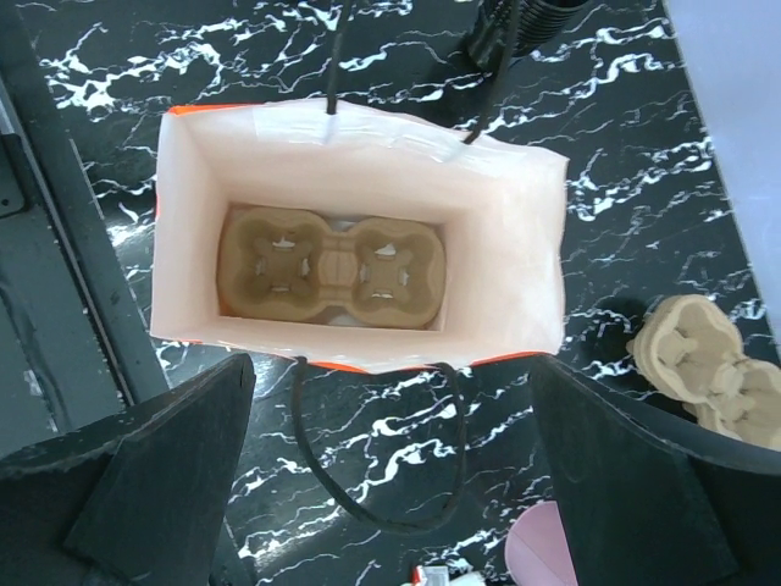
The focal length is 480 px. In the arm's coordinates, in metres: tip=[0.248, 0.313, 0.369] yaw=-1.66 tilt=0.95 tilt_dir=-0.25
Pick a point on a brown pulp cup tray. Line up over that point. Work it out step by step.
Brown pulp cup tray: pixel (286, 267)
Where the gripper would land: (342, 344)
Error right in the picture ~ -0.033 m
Error up in the picture ~ 0.070 m
Picture right, in the arm's axes = (cos(yaw), sin(yaw)) = (cos(-1.66), sin(-1.66)) = (-0.089, -0.996)
Picture up, in the arm's axes = (-sin(yaw), cos(yaw)) = (0.996, -0.089)
Move = error right * picture right + error up * picture up = -0.033 * (-0.089, -0.996) + 0.070 * (0.996, -0.089) = (0.073, 0.027) m
Goal = tip + move = (0.248, 0.313) + (0.073, 0.027) = (0.321, 0.340) m
Distance to move = sqrt(0.073**2 + 0.027**2) = 0.078 m
Lined up already (within 0.02 m)? 0.078 >= 0.02, so no
